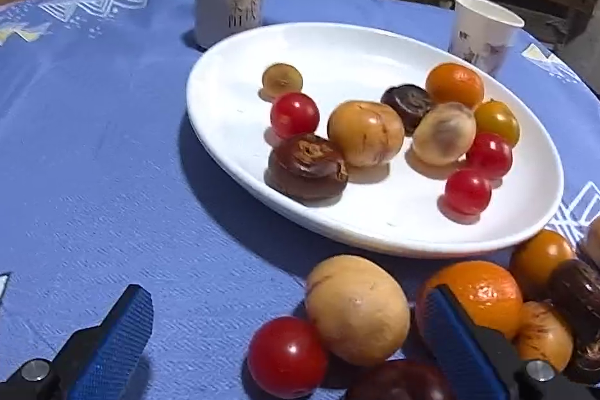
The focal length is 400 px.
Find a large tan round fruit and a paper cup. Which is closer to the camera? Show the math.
Large tan round fruit: at (358, 309), depth ≈ 12.7 cm
Paper cup: at (486, 29), depth ≈ 30.4 cm
Comparison: 12.7 < 30.4
Closer to the camera: large tan round fruit
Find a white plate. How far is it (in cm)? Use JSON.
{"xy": [394, 214], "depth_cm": 20.6}
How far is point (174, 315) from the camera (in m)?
0.158
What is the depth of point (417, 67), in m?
0.328
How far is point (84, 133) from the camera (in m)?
0.240
